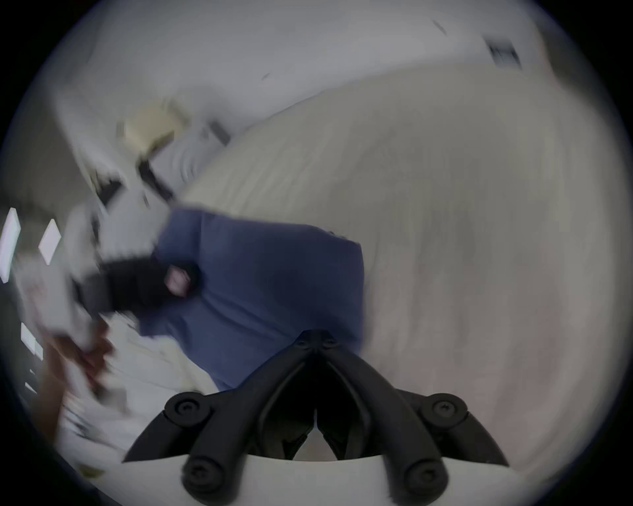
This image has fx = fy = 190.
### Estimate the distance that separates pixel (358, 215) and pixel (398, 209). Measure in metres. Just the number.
0.037

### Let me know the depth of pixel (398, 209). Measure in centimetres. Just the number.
15.1

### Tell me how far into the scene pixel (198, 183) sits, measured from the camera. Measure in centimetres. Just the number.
65.7

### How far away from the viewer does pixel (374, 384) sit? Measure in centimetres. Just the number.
5.7

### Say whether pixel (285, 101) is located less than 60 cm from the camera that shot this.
no

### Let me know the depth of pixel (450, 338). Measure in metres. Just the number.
0.089

